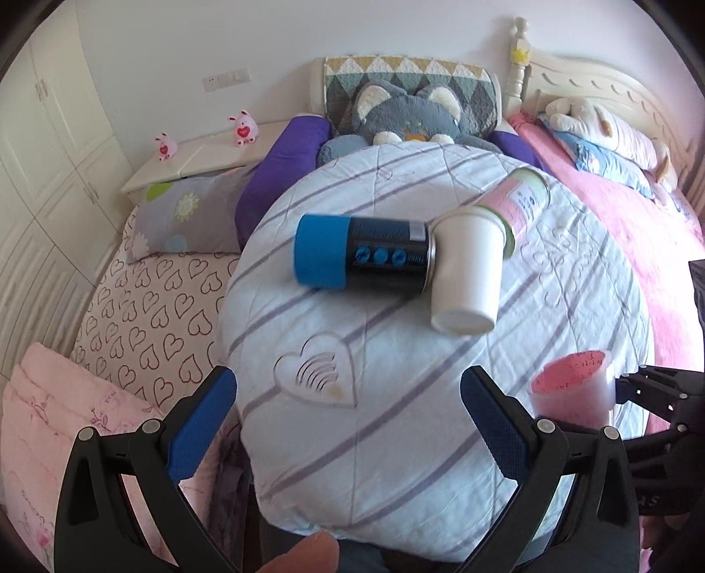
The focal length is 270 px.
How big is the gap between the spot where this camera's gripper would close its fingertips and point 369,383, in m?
0.08

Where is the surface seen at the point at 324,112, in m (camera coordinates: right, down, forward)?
(-0.085, -0.680, 0.876)

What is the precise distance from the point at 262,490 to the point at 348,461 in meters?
0.12

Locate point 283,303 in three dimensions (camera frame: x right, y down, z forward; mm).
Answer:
(-58, 13, 248)

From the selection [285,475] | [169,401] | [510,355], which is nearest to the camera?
[285,475]

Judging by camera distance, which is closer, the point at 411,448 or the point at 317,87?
the point at 411,448

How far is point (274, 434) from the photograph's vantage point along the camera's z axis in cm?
18.6

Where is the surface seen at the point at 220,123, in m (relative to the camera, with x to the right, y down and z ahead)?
(-0.665, -0.880, 1.126)

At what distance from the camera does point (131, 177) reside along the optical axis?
51.47 inches

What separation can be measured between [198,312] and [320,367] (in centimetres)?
71.3

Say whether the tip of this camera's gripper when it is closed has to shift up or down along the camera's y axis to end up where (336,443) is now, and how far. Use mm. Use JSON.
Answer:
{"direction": "down", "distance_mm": 78}

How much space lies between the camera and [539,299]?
0.756 feet

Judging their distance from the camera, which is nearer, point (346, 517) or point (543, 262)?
point (346, 517)

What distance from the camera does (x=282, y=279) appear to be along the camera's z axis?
26.4 centimetres

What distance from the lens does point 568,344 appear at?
19.8 centimetres

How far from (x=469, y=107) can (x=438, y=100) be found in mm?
162

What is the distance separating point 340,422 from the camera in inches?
7.32

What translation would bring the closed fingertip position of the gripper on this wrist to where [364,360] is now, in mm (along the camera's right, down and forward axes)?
(15, 21, 82)

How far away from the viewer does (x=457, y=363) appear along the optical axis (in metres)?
0.20

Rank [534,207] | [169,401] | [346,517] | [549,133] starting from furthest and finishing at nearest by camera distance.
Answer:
[549,133] > [169,401] > [534,207] > [346,517]

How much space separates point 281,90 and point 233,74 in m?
0.27

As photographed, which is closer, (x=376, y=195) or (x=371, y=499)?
(x=371, y=499)

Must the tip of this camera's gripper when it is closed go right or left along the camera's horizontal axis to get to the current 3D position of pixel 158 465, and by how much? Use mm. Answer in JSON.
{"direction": "left", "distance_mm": 49}

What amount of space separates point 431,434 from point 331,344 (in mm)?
109

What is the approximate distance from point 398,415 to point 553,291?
0.21 meters

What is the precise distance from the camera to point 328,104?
855mm

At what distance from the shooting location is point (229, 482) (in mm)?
480
